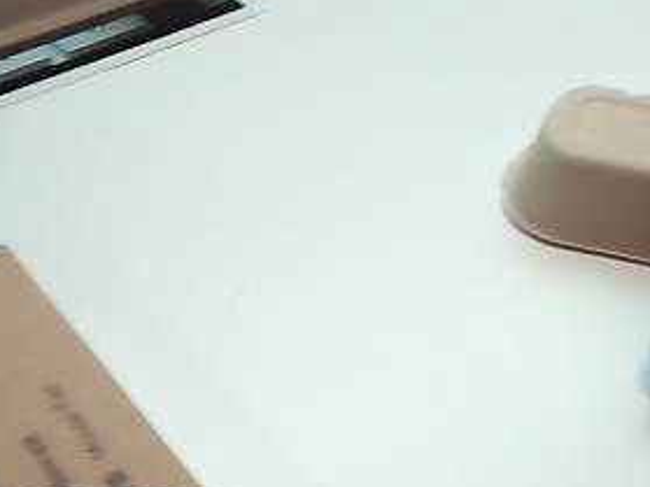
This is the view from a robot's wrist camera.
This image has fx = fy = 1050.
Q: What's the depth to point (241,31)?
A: 80.1 centimeters.
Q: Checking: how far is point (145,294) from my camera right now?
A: 58.3 centimeters.
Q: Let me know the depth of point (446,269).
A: 59.6 centimeters.
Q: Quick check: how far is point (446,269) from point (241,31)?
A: 29.9 centimeters.
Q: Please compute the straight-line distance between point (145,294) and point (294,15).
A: 32.0 centimeters.
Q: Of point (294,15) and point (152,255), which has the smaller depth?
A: Point (152,255).
